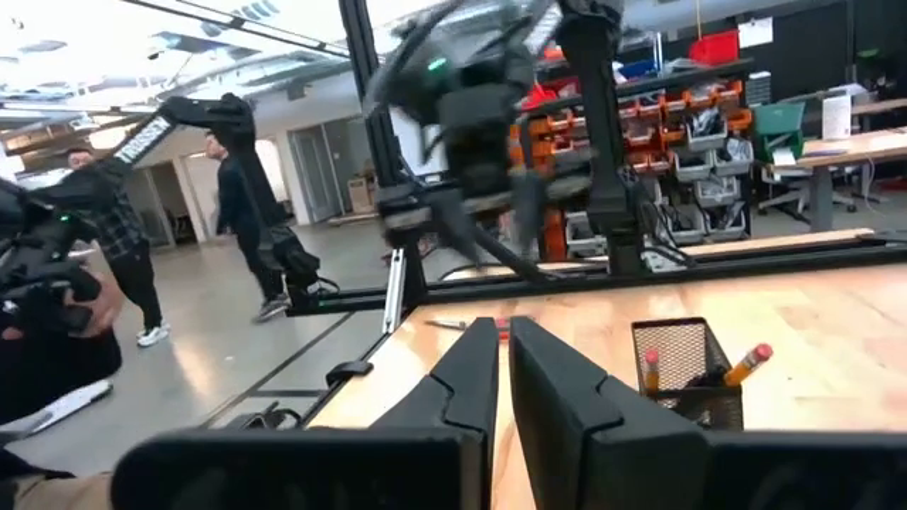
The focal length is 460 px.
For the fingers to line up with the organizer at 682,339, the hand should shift 158 millimetres to the right.
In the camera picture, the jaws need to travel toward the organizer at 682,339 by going down.
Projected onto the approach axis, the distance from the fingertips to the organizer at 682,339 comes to 201 millimetres.
